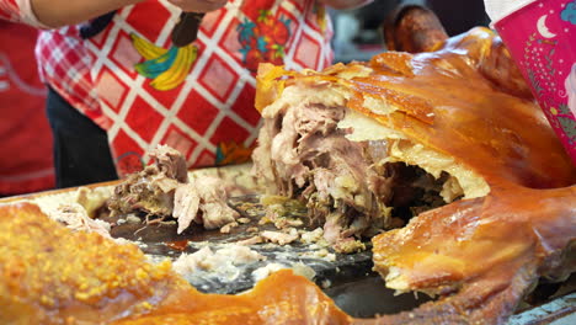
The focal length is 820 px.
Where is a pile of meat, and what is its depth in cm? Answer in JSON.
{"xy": [172, 193], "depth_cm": 123.0}
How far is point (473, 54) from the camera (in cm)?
125.5
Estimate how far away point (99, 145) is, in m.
1.51
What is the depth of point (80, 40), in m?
1.45
